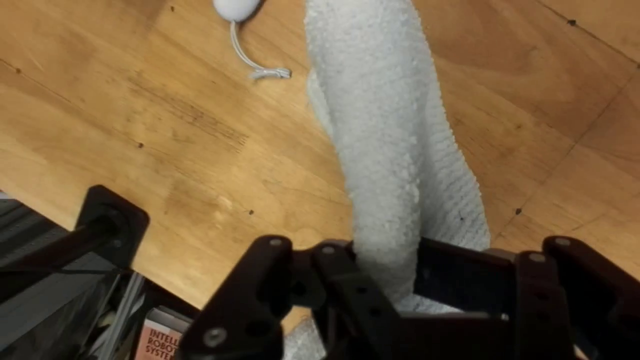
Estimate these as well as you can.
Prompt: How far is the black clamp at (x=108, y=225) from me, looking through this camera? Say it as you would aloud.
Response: Forty-one centimetres.

